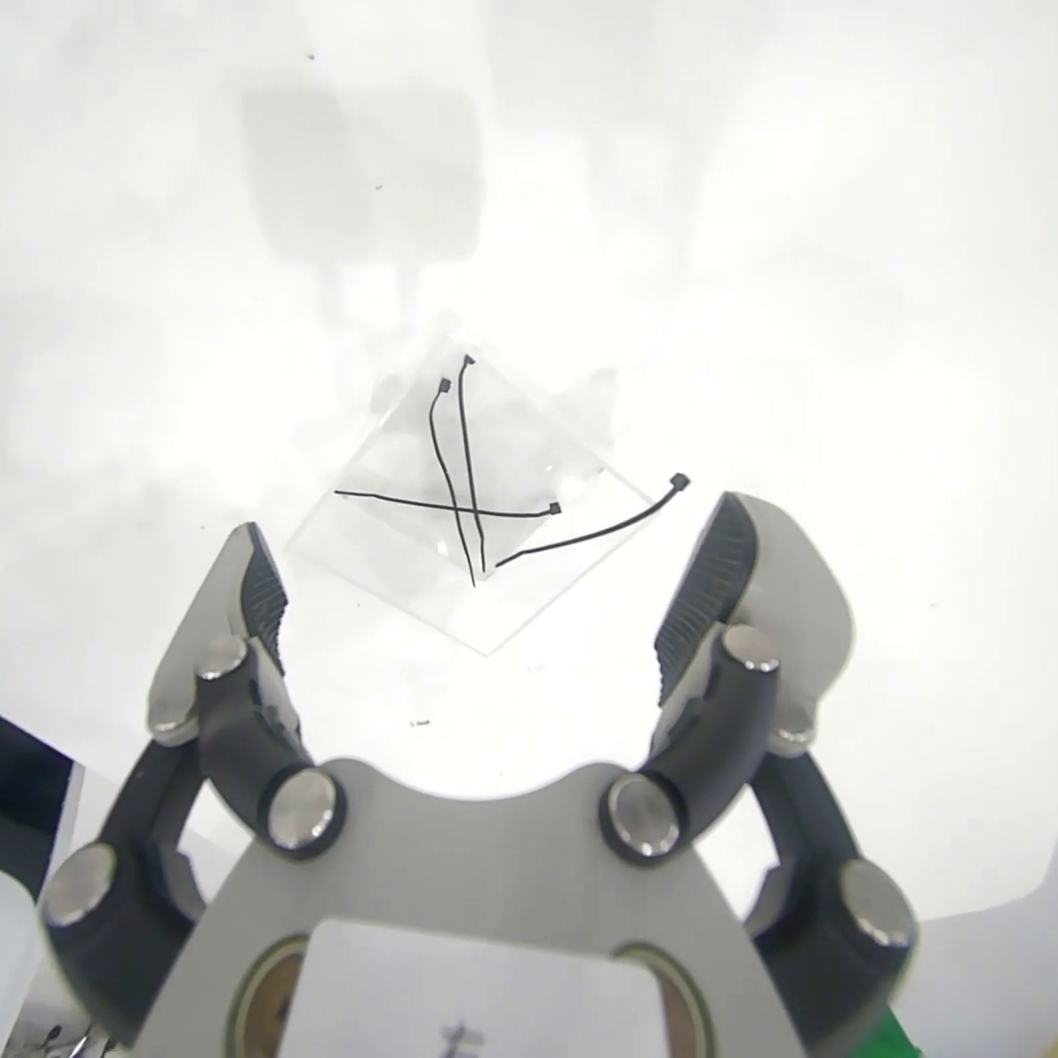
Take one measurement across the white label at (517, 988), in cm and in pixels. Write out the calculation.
Physical size ~ 3.4 cm
Endpoints: (298, 988), (658, 988)
Size in the image = 658 - 298 = 360 px
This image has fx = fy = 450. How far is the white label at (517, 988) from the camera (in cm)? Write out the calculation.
Depth = focal length * physical size / size in the image = 450 * 3.4 / 360 = 4.2 cm
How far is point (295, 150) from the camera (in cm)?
13.6
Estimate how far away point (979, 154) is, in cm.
14.1
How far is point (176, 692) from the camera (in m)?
0.079
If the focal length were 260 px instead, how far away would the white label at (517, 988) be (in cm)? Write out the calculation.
Depth = focal length * physical size / size in the image = 260 * 3.4 / 360 = 2.5 cm
